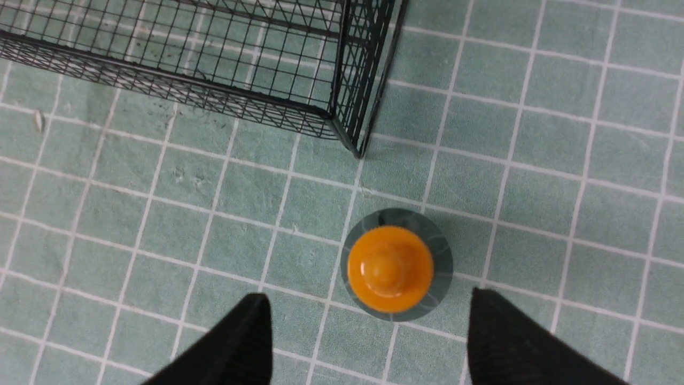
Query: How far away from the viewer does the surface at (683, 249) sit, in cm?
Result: 31 cm
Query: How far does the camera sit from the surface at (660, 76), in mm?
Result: 325 mm
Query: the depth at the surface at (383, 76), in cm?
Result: 34 cm
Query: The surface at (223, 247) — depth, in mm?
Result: 339 mm
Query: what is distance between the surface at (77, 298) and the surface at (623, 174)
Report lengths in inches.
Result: 15 in
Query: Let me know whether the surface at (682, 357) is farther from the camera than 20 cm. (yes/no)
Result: Yes
